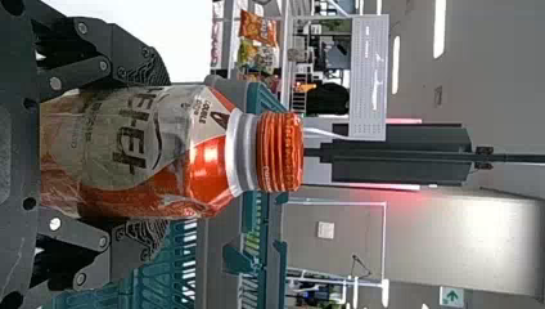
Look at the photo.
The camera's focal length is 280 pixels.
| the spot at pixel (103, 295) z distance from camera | 11.7 in |
